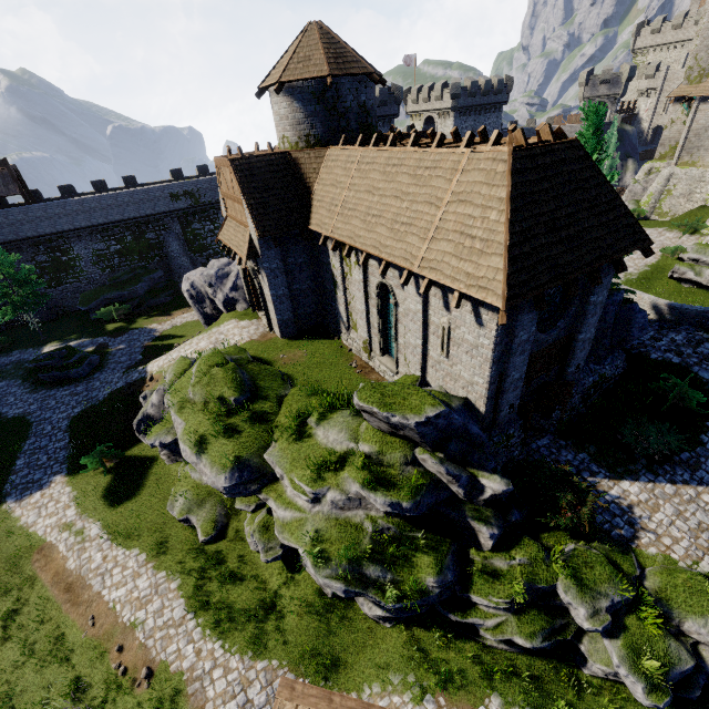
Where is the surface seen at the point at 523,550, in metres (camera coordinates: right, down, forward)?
(5.17, 5.99, 10.85)

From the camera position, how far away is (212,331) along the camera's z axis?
23.1 m

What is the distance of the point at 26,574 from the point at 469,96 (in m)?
62.6

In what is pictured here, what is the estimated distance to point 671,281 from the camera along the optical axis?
1013 inches

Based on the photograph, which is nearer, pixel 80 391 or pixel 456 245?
pixel 456 245

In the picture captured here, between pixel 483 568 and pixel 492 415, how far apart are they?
4.74 m

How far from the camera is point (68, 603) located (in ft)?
46.1

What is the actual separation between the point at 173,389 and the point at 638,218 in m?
46.4

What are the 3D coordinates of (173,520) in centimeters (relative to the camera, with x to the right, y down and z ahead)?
(-813, 743, 1591)

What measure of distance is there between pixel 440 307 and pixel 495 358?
2500mm

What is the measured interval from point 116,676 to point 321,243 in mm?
17987

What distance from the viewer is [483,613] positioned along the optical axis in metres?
10.5

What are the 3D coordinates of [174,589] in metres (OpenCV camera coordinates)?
(-6.84, 8.95, 13.48)

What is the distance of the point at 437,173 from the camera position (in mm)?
11438

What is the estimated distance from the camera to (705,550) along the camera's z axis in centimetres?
1127

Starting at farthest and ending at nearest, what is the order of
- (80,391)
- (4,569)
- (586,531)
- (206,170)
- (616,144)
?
(616,144) → (206,170) → (80,391) → (4,569) → (586,531)

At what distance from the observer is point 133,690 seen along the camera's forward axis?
11.5m

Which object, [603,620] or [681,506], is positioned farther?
[681,506]

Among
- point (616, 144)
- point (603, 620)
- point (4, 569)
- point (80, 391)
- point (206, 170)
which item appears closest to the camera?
point (603, 620)

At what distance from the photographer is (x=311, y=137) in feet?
57.3

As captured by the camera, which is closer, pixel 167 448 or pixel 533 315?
pixel 533 315

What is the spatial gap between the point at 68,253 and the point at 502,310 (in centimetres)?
4386

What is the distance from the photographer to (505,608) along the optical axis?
1026 cm
